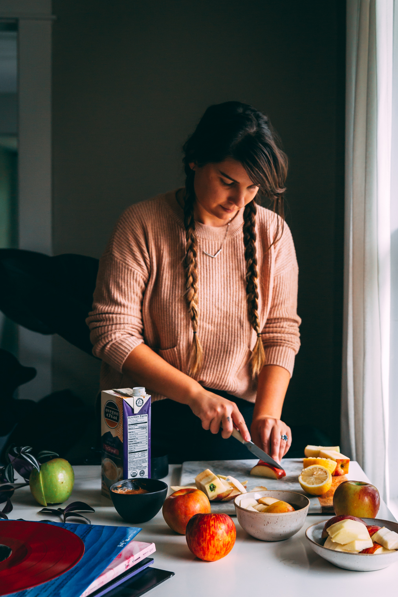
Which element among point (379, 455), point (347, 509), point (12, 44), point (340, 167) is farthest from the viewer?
point (12, 44)

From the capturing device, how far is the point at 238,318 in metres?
1.44

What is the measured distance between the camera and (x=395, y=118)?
1441mm

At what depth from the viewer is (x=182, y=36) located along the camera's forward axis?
2412 mm

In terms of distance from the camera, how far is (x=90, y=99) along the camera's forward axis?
2436 millimetres

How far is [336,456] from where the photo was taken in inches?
42.0

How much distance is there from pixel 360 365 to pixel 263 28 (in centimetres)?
171

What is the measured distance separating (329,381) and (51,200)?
1606mm

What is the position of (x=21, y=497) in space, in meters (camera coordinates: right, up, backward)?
(-0.34, -0.38, -0.96)

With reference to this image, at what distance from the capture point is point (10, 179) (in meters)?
4.73

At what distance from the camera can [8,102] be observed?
15.4 ft

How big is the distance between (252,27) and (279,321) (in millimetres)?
1638

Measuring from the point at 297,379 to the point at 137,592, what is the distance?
6.20ft

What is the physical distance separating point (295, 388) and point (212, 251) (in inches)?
48.0

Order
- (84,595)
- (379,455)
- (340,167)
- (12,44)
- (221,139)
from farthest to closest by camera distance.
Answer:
(12,44)
(340,167)
(379,455)
(221,139)
(84,595)

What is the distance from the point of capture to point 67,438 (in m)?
2.03

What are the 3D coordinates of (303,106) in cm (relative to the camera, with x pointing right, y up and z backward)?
(50, 92, -240)

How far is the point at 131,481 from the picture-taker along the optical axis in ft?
2.88

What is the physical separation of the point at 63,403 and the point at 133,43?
5.63 ft

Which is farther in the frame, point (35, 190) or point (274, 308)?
point (35, 190)

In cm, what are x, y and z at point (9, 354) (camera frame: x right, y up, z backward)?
(-83, -24, -220)

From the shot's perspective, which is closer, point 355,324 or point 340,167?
point 355,324
